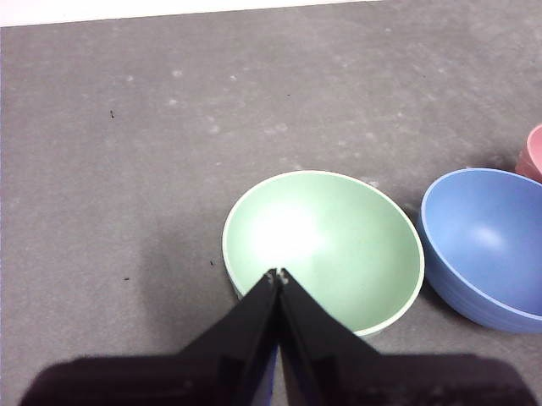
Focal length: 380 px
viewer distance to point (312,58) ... 63.5 centimeters
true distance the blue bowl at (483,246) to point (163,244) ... 31.1 centimeters
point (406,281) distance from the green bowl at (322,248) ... 9.5 centimeters
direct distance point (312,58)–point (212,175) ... 31.6 centimeters
